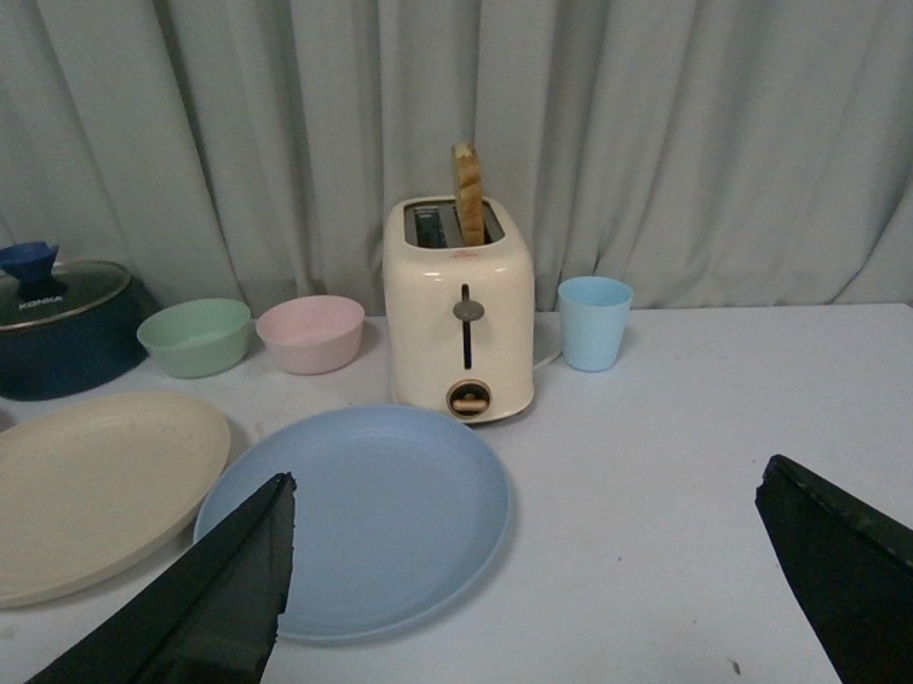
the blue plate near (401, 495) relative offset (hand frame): left 5.3 centimetres, then down 25.7 centimetres, then forward 25.6 centimetres
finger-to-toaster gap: 36.1 centimetres
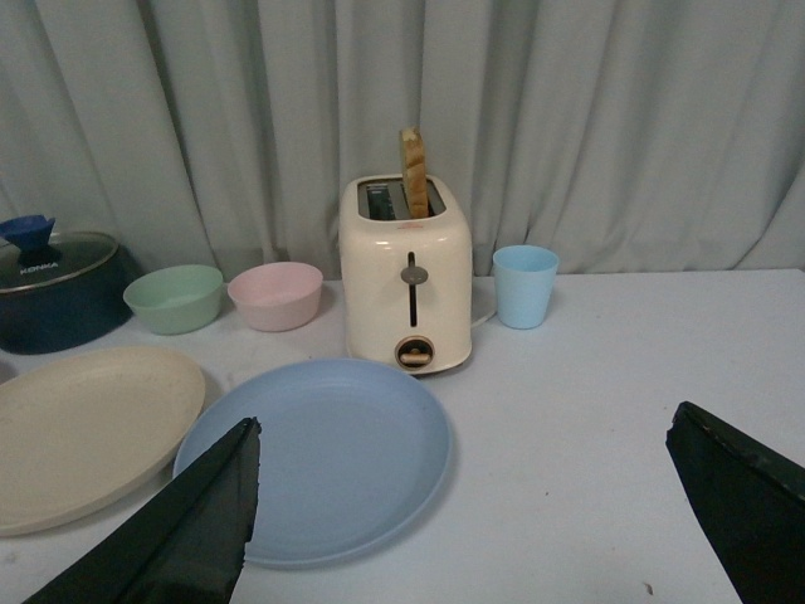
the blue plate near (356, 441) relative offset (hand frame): left 5.0 centimetres, then down 25.7 centimetres, then forward 25.2 centimetres
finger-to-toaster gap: 36.2 centimetres
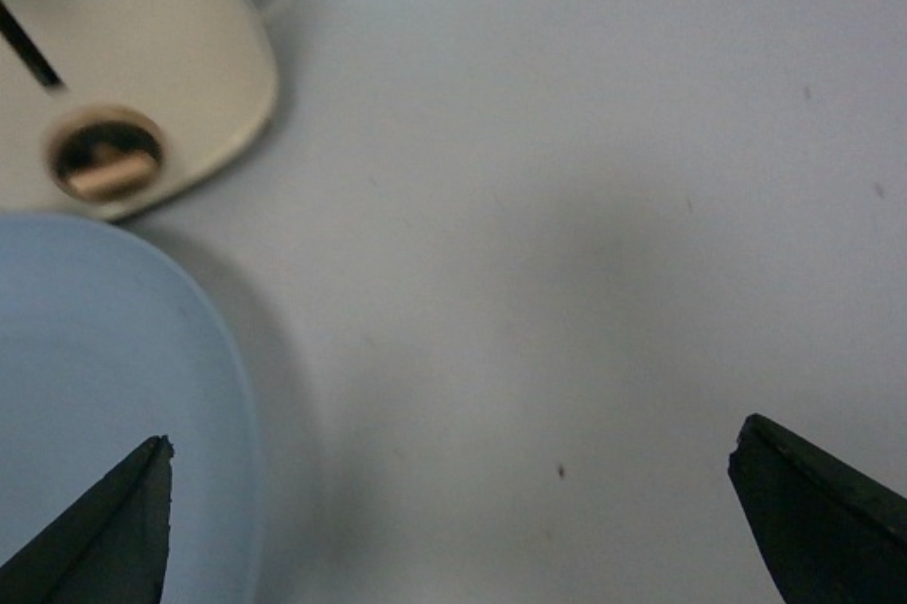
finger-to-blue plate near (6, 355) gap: 19.6 centimetres
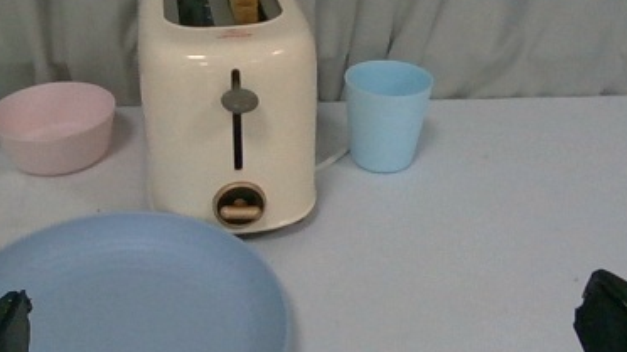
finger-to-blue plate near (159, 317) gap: 36.5 centimetres
